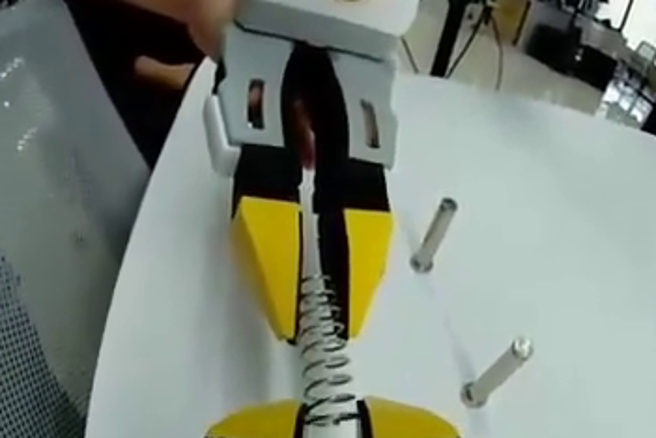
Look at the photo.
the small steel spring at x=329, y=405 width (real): 15 millimetres
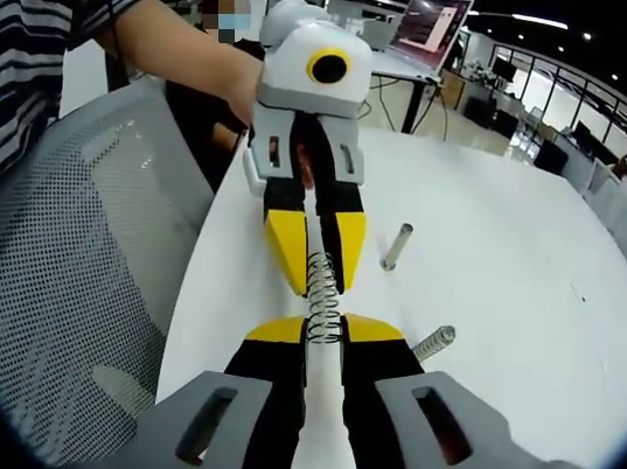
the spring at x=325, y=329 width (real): 16 millimetres
